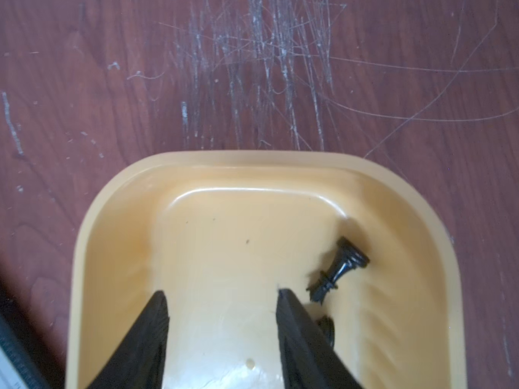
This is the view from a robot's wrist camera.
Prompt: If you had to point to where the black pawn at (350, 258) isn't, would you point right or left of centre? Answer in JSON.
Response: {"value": "left"}

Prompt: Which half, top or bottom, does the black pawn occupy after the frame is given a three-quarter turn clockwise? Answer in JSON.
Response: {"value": "top"}

